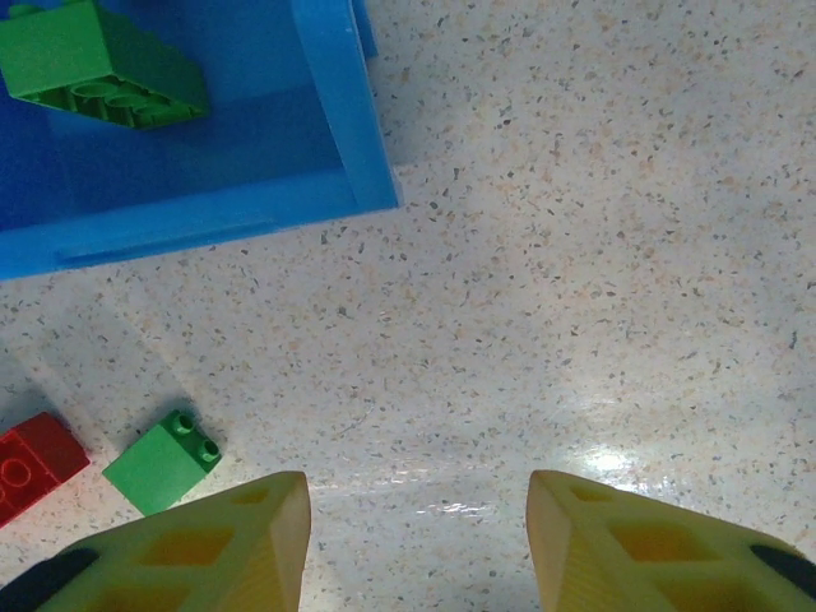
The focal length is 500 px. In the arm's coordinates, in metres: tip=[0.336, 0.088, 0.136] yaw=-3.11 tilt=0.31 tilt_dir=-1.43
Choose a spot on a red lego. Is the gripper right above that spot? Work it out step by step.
Red lego: at (41, 455)
Spot straight below the gripper: (426, 347)
Error right in the image: about -0.163 m
Error up in the image: about -0.042 m
Image right, in the arm's axes = (cos(yaw), sin(yaw)) = (cos(-3.11), sin(-3.11)) = (-1.000, -0.032)
Image up, in the arm's axes = (-sin(yaw), cos(yaw)) = (0.032, -1.000)
Move = error right * image right + error up * image up = -0.163 * (-1.000, -0.032) + (-0.042) * (0.032, -1.000) = (0.162, 0.047) m
New position = tip + move = (0.336, 0.088) + (0.162, 0.047) = (0.498, 0.135) m
Length of the move = sqrt(0.162^2 + 0.047^2) = 0.169 m
Lined up (within 0.02 m)? 0.169 >= 0.02, so no
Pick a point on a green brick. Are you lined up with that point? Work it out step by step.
Green brick: at (174, 455)
Spot straight below the gripper: (426, 347)
Error right in the image: about -0.109 m
Error up in the image: about -0.045 m
Image right, in the arm's axes = (cos(yaw), sin(yaw)) = (cos(-3.11), sin(-3.11)) = (-1.000, -0.032)
Image up, in the arm's axes = (-sin(yaw), cos(yaw)) = (0.032, -1.000)
Move = error right * image right + error up * image up = -0.109 * (-1.000, -0.032) + (-0.045) * (0.032, -1.000) = (0.108, 0.048) m
New position = tip + move = (0.336, 0.088) + (0.108, 0.048) = (0.444, 0.136) m
Length of the move = sqrt(0.108^2 + 0.048^2) = 0.118 m
Lined up (within 0.02 m)? 0.118 >= 0.02, so no
